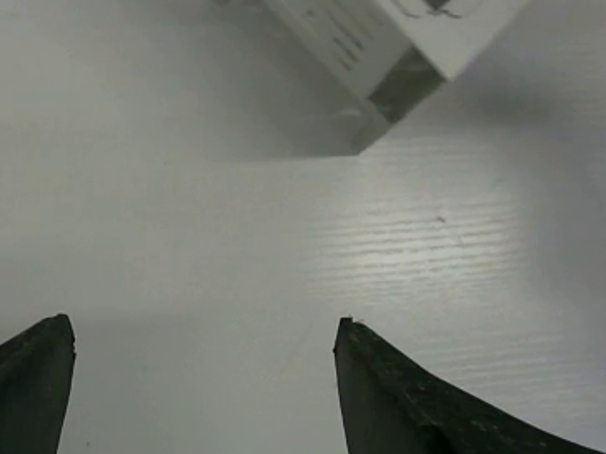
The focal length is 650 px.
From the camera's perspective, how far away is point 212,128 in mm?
317

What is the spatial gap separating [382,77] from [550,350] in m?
0.161

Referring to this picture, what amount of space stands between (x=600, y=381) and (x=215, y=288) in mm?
191

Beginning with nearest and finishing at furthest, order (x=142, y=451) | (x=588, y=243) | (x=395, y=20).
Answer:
1. (x=395, y=20)
2. (x=142, y=451)
3. (x=588, y=243)

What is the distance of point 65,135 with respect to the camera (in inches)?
12.17

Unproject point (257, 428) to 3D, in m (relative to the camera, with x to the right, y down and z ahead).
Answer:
(-0.022, 0.096, 0.309)

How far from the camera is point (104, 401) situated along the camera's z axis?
11.88 inches

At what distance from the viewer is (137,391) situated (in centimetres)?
30.4

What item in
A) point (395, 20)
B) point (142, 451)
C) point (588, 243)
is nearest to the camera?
point (395, 20)

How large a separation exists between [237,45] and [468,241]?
0.148 metres

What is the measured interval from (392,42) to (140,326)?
173 millimetres

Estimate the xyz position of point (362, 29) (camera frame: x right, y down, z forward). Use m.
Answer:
(0.021, -0.071, 0.240)

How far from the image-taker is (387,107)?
28.1 centimetres

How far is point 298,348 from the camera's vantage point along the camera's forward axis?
31.4cm

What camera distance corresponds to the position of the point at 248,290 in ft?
1.027

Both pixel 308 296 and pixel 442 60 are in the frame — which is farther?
pixel 308 296

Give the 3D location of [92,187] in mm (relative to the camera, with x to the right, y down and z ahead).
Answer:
(-102, -19, 309)

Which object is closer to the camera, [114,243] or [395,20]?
[395,20]

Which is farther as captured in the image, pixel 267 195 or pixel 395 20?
pixel 267 195

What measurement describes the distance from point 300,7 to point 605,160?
172 millimetres

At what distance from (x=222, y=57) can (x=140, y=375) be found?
0.159 m

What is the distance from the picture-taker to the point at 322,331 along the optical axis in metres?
0.315

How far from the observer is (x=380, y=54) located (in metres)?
0.244
